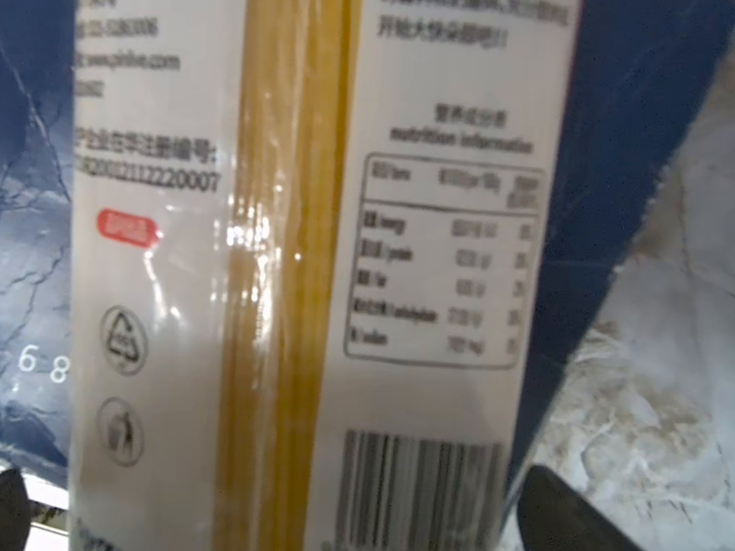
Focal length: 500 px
[INFO] deeper of the point at <481, 180> and the point at <50, 103>: the point at <50, 103>
[INFO] deeper of the point at <605, 197> and the point at <166, 0>: the point at <605, 197>
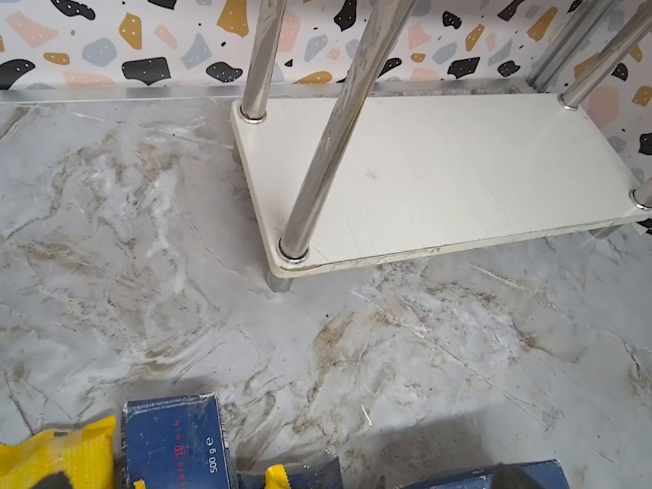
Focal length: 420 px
[INFO] deeper of the point at <3, 418> and the point at <412, 137>: the point at <412, 137>
[INFO] deeper of the point at <129, 338> and the point at <20, 65>: the point at <20, 65>
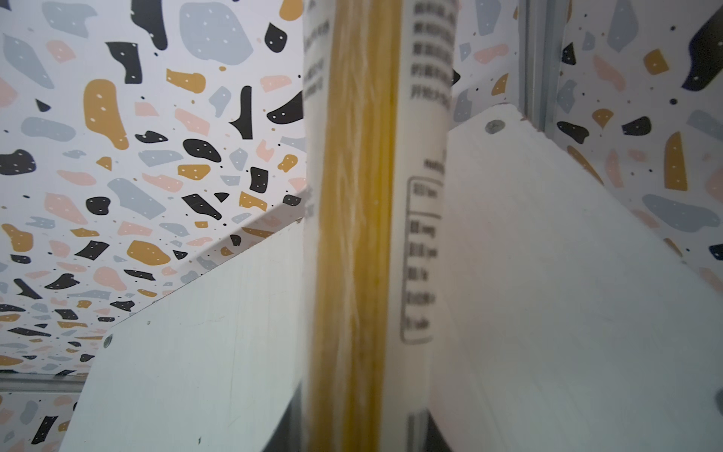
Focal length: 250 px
[INFO] deeper of the point at <276, 370> and the point at <158, 216>: the point at <158, 216>
[INFO] deeper of the point at <612, 187> and the point at <549, 33>: the point at <612, 187>
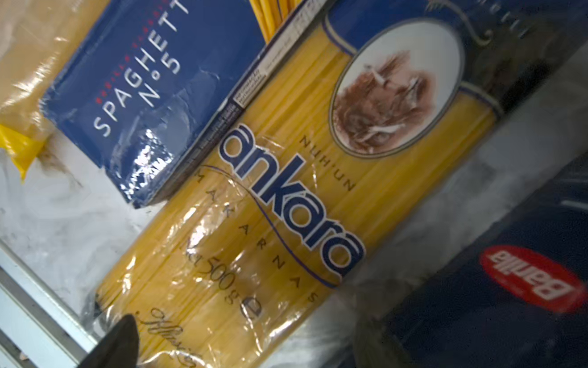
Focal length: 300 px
[INFO] deeper of the point at <444, 104> and the point at <344, 286>: the point at <344, 286>
